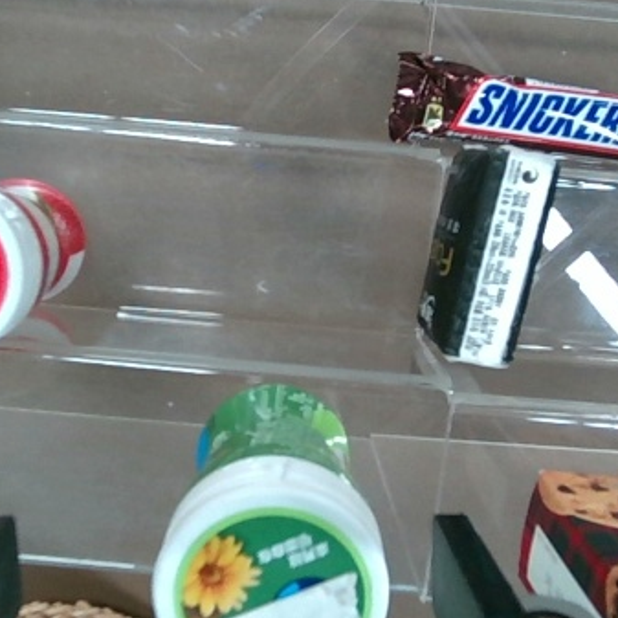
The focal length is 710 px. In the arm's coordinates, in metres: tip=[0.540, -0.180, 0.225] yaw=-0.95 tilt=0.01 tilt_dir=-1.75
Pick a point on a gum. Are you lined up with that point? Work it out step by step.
Gum: at (268, 558)
Spot straight below the gripper: (229, 512)
Gap right in the image ≈ 0.009 m
Gap up in the image ≈ -0.010 m
Image right, in the arm's axes = (cos(yaw), sin(yaw)) = (cos(-0.95), sin(-0.95)) = (0.582, -0.813)
Image up, in the arm's axes = (-sin(yaw), cos(yaw)) = (0.813, 0.582)
Move = gap right * image right + gap up * image up = 0.009 * (0.582, -0.813) + (-0.010) * (0.813, 0.582) = (-0.003, -0.013) m
New position = tip + move = (0.540, -0.180) + (-0.003, -0.013) = (0.537, -0.193) m
Length of the move = sqrt((-0.003)^2 + (-0.013)^2) = 0.013 m
Lined up (within 0.02 m)? 0.013 < 0.02, so yes
